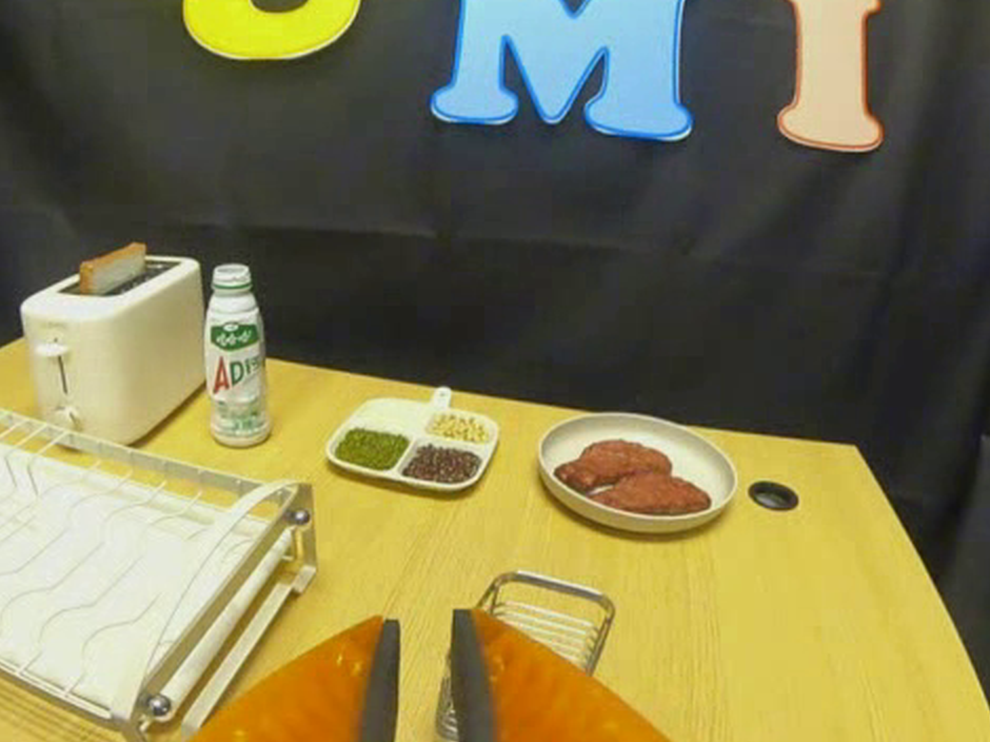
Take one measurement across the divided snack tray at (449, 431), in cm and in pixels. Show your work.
True span ≈ 15.2 cm
Opposite edges: (347, 419), (491, 453)
Span in pixels = sqrt((491 - 347)^2 + (453 - 419)^2) = 148 px
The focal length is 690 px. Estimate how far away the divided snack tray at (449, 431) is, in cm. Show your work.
Distance = focal length * true span / span in pixels = 690 * 15.2 / 148 = 70.9 cm
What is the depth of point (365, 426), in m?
0.692
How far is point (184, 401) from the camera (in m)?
0.742
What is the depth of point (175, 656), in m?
0.299
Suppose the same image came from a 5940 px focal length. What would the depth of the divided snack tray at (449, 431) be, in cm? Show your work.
Distance = focal length * true span / span in pixels = 5940 * 15.2 / 148 = 610.1 cm
